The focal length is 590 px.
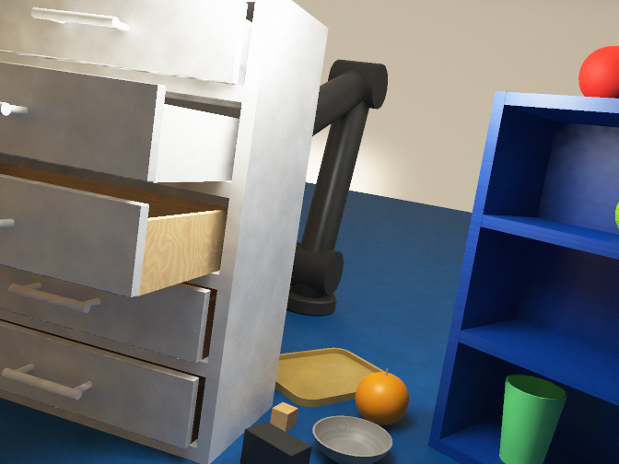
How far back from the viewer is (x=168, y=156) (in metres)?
0.556

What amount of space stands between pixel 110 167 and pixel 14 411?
41.2cm

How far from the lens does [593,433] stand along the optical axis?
31.57 inches

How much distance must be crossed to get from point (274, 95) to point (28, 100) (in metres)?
0.248

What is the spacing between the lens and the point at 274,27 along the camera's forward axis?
0.646 m

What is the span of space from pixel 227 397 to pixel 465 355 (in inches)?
12.81

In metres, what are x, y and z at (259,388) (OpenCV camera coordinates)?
(-0.068, 0.212, 0.813)

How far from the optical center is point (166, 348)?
27.32 inches

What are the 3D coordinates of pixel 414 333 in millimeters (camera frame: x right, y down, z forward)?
(239, 231, 1334)

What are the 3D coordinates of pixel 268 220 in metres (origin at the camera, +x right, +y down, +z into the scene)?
(-0.050, -0.014, 0.732)

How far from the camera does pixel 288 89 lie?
2.339 ft

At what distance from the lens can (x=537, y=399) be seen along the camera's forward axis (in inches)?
28.54

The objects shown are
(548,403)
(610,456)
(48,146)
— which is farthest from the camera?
(610,456)

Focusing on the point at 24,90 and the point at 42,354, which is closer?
the point at 24,90

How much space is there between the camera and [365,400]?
0.841 m

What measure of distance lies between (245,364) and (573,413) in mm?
470

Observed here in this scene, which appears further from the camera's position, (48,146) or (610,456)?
(610,456)

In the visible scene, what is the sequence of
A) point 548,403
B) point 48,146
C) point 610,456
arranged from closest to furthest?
point 48,146, point 548,403, point 610,456

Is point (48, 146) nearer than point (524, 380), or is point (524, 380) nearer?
point (48, 146)

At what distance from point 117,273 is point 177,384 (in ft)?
0.671

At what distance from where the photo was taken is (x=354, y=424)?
2.648 ft

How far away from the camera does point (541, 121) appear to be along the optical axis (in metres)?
0.812

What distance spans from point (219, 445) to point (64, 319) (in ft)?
0.789
